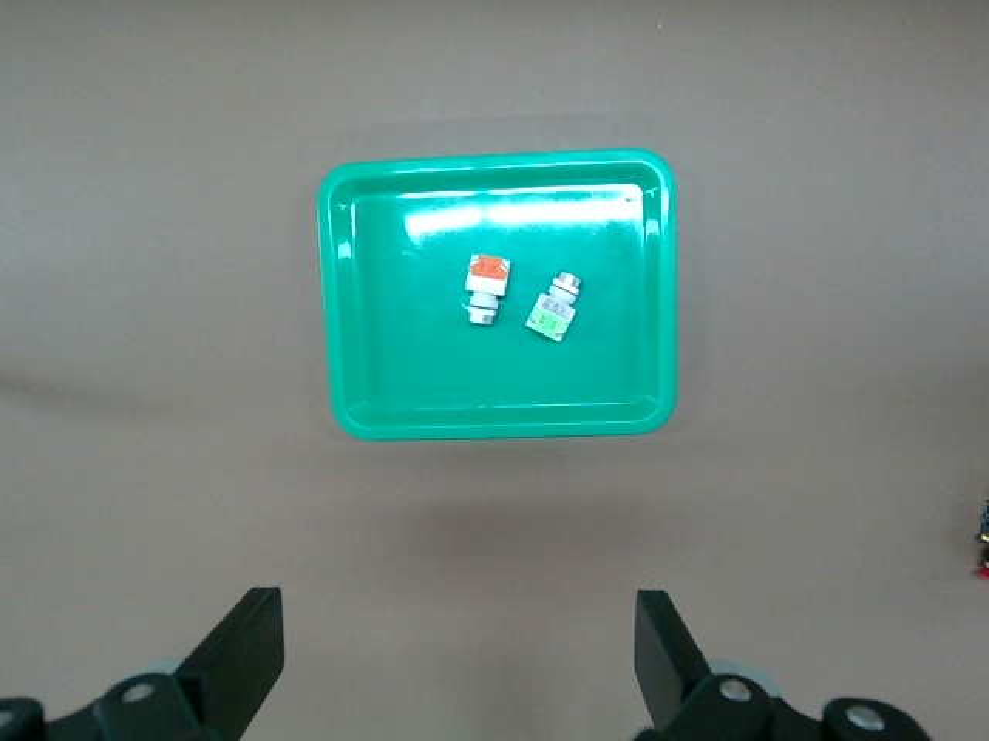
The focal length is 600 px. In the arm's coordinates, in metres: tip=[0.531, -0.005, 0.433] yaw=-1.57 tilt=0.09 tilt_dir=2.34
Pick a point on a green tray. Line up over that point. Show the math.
Green tray: at (418, 374)
Going straight down, the gripper lands at: (518, 372)
Gap right in the image ≈ -0.101 m
Gap up in the image ≈ -0.001 m
Image right, in the arm's axes = (cos(yaw), sin(yaw)) = (cos(-1.57), sin(-1.57)) = (0.001, -1.000)
Image up, in the arm's axes = (-sin(yaw), cos(yaw)) = (1.000, 0.001)
Move = gap right × image right + gap up × image up = -0.101 × (0.001, -1.000) + (-0.001) × (1.000, 0.001) = (-0.001, 0.101) m
Goal = tip + move = (0.531, -0.005) + (-0.001, 0.101) = (0.530, 0.096) m
Distance to move = √((-0.001)² + 0.101²) = 0.101 m
Lined up before the move (within 0.02 m)? 0.101 ≥ 0.02, so no
